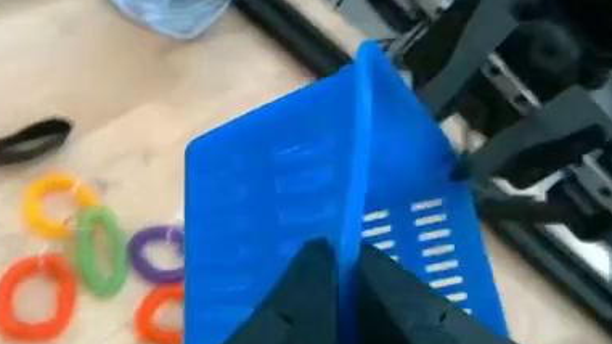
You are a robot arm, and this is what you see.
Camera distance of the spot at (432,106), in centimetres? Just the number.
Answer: 21.6
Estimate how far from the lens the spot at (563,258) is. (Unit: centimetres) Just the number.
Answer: 64.7
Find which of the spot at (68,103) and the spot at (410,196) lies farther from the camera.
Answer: spot at (68,103)
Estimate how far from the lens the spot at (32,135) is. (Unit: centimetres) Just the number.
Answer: 36.9
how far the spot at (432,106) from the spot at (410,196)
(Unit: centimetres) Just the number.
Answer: 3.8
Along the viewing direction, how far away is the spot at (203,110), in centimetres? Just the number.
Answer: 49.3
